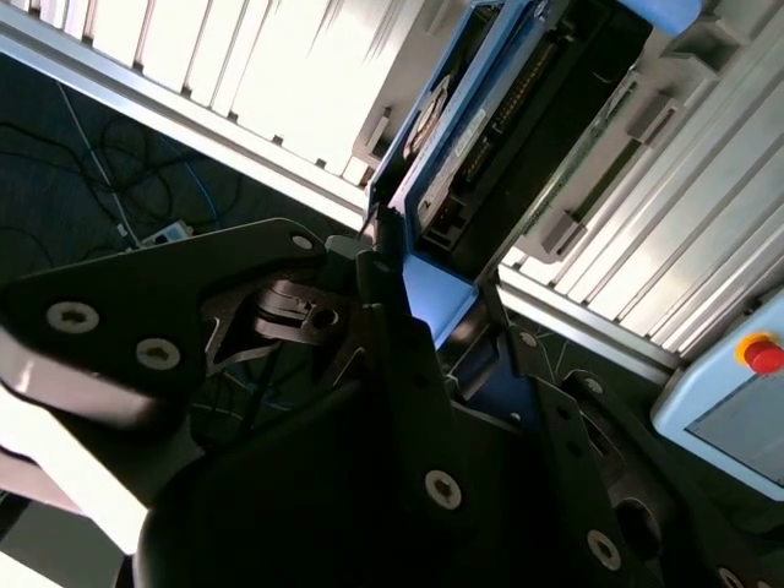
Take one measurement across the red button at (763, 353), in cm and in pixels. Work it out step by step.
Actual size ≈ 2.9 cm
Edge pixels: (763, 341), (763, 374)
Apparent size = 374 − 341 = 33 px
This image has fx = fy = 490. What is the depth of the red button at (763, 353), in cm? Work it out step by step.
Depth = focal length × actual size ÷ apparent size = 490 × 2.9 ÷ 33 = 43.1 cm
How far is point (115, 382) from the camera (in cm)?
6.1
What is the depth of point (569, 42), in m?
0.115
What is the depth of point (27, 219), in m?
1.320
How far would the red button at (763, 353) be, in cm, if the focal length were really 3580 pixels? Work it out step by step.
Depth = focal length × actual size ÷ apparent size = 3580 × 2.9 ÷ 33 = 314.6 cm
